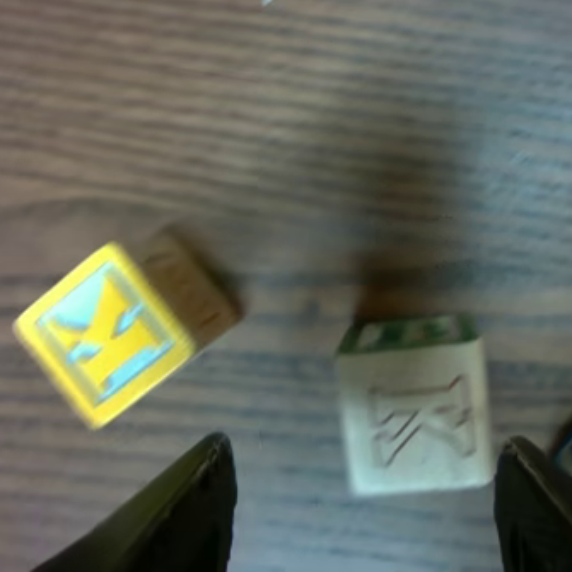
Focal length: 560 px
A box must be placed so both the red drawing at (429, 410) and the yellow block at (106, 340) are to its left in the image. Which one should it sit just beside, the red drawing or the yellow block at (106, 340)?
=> the red drawing
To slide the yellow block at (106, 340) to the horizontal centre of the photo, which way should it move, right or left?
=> right
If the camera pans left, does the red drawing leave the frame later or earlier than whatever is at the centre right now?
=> earlier
